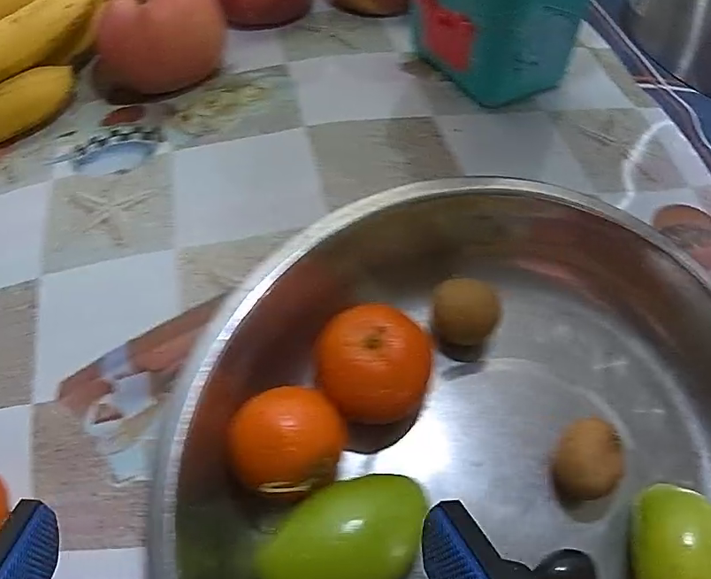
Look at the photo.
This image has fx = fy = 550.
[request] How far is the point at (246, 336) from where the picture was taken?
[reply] 0.176 m
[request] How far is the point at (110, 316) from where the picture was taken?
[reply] 0.209 m
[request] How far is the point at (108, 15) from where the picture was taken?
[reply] 0.249 m
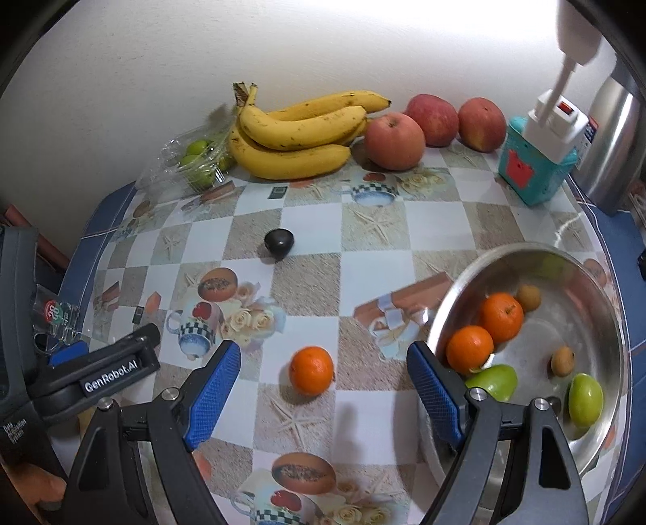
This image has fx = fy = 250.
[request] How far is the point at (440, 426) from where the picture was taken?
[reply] 0.071 m
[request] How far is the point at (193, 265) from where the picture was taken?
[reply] 0.270 m
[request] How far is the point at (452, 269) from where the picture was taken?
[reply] 0.204 m
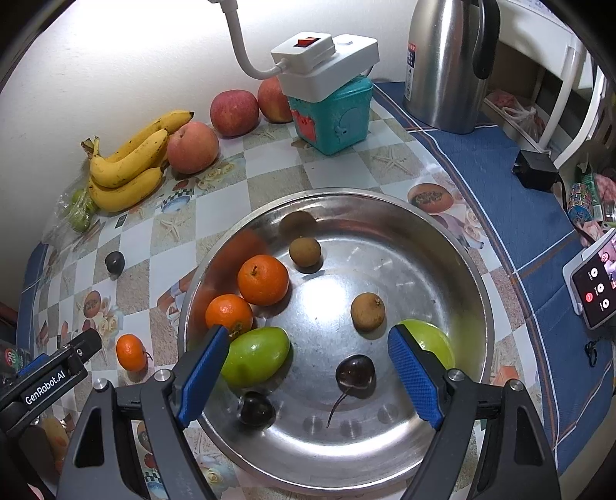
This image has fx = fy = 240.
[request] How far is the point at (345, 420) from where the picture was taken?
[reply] 0.149 m
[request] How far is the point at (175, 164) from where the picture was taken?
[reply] 0.254 m
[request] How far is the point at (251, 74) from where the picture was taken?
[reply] 0.128 m
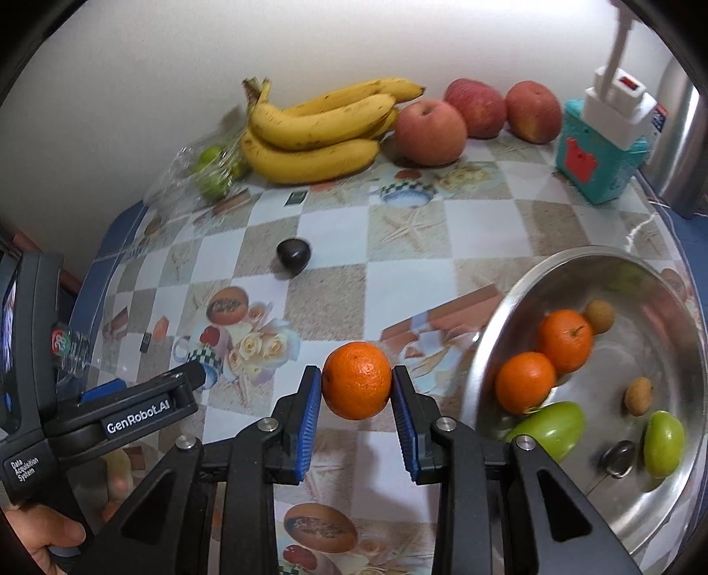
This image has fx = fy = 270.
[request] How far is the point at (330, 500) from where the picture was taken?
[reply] 0.146 m
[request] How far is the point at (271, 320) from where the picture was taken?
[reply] 0.216 m
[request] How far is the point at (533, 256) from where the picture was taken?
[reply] 0.176 m
